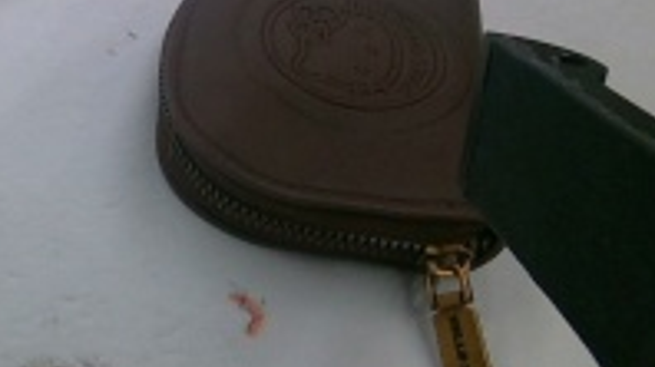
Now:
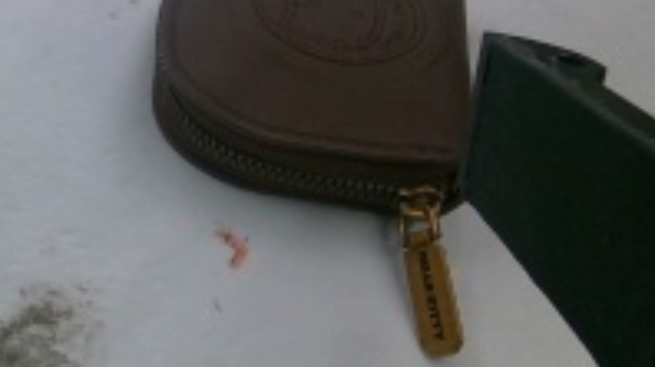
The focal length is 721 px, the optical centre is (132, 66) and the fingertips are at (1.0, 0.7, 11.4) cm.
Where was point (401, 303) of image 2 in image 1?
out of view
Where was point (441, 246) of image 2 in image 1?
[473, 309]
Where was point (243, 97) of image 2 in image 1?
[253, 147]
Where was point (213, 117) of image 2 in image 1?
[223, 171]
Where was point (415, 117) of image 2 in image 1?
[440, 169]
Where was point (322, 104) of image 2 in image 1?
[341, 155]
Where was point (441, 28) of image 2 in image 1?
[461, 68]
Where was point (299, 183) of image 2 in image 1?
[318, 240]
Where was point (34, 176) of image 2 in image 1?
[33, 235]
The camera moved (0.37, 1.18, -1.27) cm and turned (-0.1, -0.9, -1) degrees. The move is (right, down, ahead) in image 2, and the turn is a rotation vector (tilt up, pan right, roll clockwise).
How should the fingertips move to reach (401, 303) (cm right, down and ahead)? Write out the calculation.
In image 1: out of view, so can't triangulate
Depth by eye: about 16.7 cm
Right of the camera = (x - centre x) * depth / focal length = (401 - 132) * 16.7 / 721 = 6.2 cm
Down from the camera = (y - centre y) * depth / focal length = (303 - 66) * 16.7 / 721 = 5.5 cm
Offset = (right, down, depth) - fingertips = (6.2, 5.5, 16.7) - (1.0, 0.7, 11.4) = (5.2, 4.8, 5.3) cm
Between the fingers? no
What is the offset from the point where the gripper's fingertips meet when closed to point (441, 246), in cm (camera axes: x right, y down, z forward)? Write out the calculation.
In image 1: (473, 309)
Lens distortion: small
Without the rotation = (473, 309) rotated by (0.1, 0.9, 1) degrees = (482, 315)
Parallax in y = 315 - 246 = 69 px
Pixels from centre = 315 - 66 = 249 px
Depth = (focal length * move down - pixels from centre * move ahead) / parallax = (721 * 1.18 - 249 * (-1.27)) / 69 = (850.78 - (-316.23)) / 69 = 1167.01 / 69 = 16.9 cm
Right of the camera = (x - centre x) * depth / focal length = (441 - 132) * 16.9 / 721 = 7.2 cm
Down from the camera = (y - centre y) * depth / focal length = (246 - 66) * 16.9 / 721 = 4.2 cm
Offset = (right, down, depth) - fingertips = (7.2, 4.2, 16.9) - (1.0, 0.7, 11.4) = (6.2, 3.5, 5.5) cm
Between the fingers? no
